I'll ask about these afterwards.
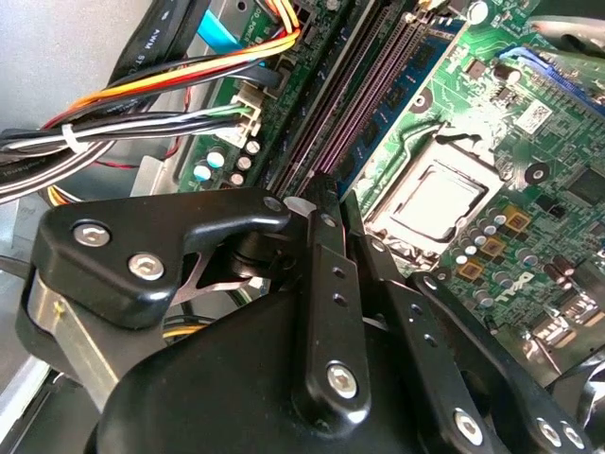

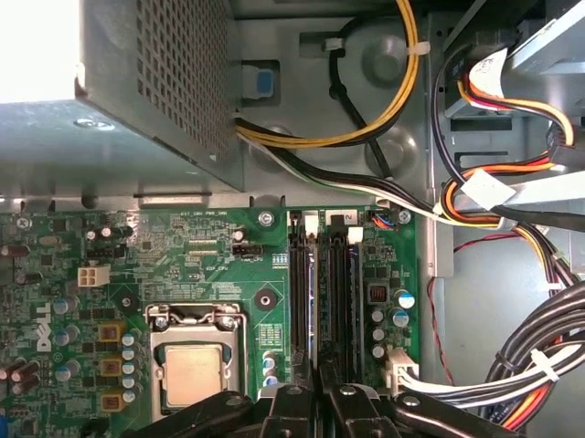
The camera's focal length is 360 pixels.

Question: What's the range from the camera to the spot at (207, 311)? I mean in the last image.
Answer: about 19.1 centimeters

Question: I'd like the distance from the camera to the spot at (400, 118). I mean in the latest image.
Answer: about 20.2 centimeters

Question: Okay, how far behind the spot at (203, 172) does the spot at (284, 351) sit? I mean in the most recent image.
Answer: about 6.7 centimeters

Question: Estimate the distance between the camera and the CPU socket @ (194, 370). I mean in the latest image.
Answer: about 18.7 centimeters

